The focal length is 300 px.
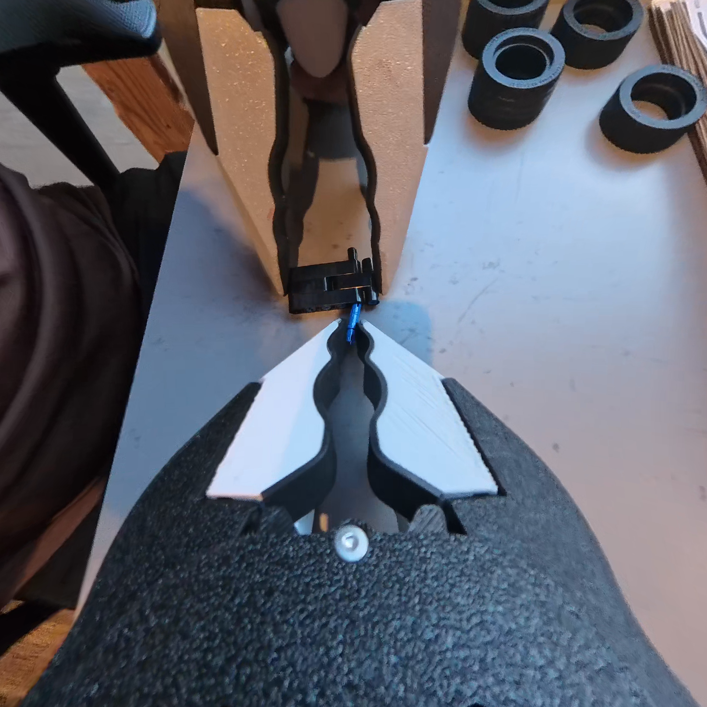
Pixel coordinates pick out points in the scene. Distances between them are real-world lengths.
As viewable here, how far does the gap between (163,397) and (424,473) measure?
5.66 inches

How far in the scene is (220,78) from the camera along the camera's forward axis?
0.105m

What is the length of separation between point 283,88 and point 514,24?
15.3cm

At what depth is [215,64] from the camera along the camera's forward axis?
4.07 inches

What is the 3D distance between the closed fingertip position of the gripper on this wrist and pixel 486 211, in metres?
0.098

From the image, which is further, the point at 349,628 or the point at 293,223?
the point at 293,223

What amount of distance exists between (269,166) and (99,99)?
5.512 ft

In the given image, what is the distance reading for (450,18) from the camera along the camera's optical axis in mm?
98

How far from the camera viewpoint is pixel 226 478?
6.6cm

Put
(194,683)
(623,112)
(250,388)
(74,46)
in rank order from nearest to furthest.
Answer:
(194,683), (250,388), (623,112), (74,46)

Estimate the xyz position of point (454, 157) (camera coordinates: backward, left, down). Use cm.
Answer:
(-17.2, -5.9, -11.3)

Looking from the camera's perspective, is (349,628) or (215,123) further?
(215,123)

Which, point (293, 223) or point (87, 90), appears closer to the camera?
point (293, 223)

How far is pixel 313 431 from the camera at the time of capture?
78 mm

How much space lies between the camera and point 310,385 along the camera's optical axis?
0.307 feet

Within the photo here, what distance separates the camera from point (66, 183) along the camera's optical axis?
0.310m

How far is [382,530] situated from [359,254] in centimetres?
13.7

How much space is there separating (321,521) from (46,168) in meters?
1.665

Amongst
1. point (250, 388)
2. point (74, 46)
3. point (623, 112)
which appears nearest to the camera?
point (250, 388)

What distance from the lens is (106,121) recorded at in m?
1.123

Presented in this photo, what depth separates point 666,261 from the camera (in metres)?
0.149

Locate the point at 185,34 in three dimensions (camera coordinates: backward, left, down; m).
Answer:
(-0.099, 0.056, -0.107)

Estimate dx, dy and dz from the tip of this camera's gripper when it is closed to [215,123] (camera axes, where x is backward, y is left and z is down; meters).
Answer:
(0.041, 0.051, -0.072)

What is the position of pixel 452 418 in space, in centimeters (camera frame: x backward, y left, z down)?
(-8.2, -2.8, 1.8)

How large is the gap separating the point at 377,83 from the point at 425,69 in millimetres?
17

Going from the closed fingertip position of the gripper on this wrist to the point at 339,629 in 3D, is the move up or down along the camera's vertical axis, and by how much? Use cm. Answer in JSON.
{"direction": "down", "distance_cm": 5.3}

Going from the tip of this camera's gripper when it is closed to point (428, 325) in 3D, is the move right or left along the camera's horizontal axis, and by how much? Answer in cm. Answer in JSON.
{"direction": "right", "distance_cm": 3.9}
